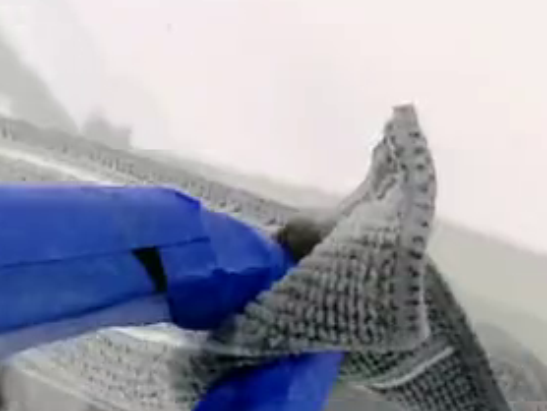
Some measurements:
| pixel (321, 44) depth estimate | 8.2 in. |
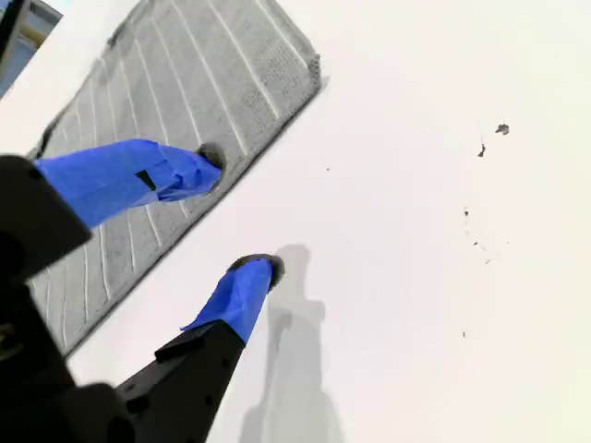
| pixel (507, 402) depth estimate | 4.1 in. |
